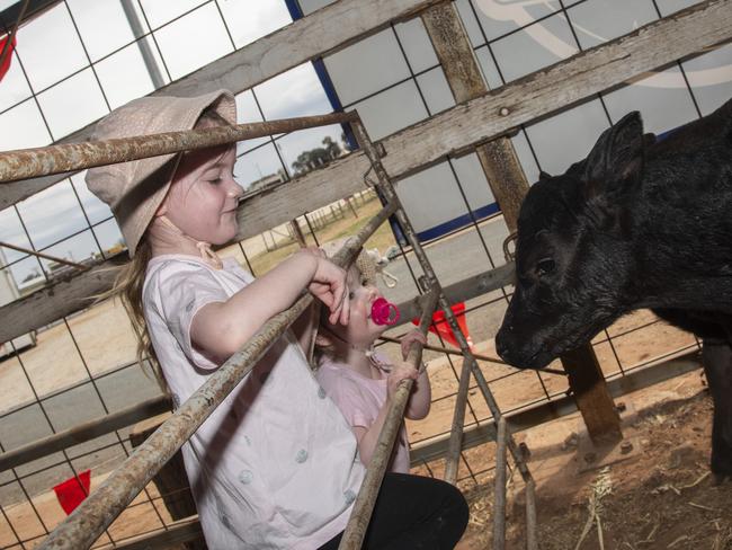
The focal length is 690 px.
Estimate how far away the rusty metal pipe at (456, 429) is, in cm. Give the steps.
Endpoints: (467, 357), (449, 482)
True span ≈ 37.0 cm
Apparent span = √((467 − 449)² + (482 − 357)²) = 126 px
Depth = focal length × true span ÷ apparent span = 690 × 37.0 ÷ 126 = 202.6 cm
